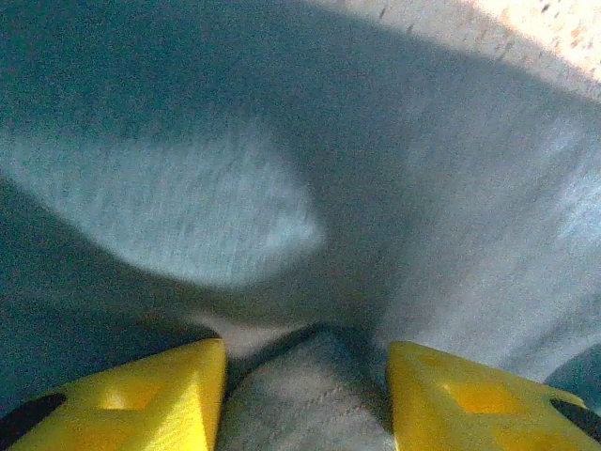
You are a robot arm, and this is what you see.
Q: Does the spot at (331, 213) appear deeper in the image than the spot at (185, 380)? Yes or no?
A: Yes.
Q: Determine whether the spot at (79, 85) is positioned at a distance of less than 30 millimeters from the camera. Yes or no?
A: No.
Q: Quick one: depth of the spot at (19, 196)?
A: The camera is 68 millimeters from the spot at (19, 196).
